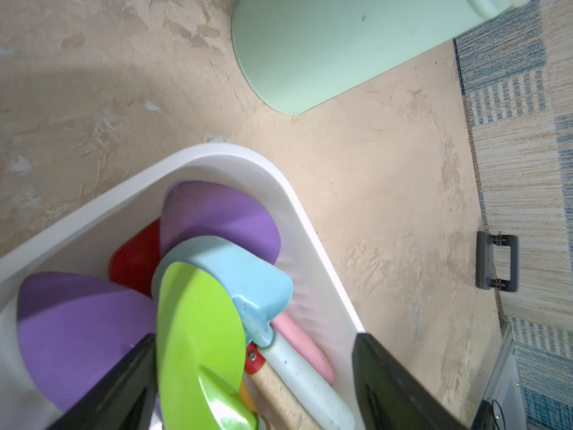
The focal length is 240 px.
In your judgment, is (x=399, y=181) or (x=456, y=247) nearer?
(x=399, y=181)

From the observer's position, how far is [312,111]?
24.5 centimetres

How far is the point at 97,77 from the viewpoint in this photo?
0.129m

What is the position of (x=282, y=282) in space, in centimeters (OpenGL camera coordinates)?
(-0.3, -3.5, -13.7)

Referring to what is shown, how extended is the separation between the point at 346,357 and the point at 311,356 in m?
0.027

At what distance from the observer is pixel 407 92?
36.9cm

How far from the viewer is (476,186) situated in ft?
1.900

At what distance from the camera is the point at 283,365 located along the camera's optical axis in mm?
158

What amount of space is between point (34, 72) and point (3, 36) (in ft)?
0.061

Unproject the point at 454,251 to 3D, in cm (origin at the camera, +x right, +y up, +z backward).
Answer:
(29.0, -5.9, -45.8)

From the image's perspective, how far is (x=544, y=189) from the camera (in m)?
0.520

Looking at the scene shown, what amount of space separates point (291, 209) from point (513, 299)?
2.415ft

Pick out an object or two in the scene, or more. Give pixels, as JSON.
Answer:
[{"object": "green shovel", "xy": [198, 334]}]

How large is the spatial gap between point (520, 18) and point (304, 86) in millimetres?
528

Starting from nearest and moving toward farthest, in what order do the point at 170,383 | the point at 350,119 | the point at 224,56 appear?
1. the point at 170,383
2. the point at 224,56
3. the point at 350,119

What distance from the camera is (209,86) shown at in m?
0.173

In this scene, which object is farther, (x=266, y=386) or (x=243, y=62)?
(x=243, y=62)

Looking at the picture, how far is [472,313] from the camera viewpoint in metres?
0.500
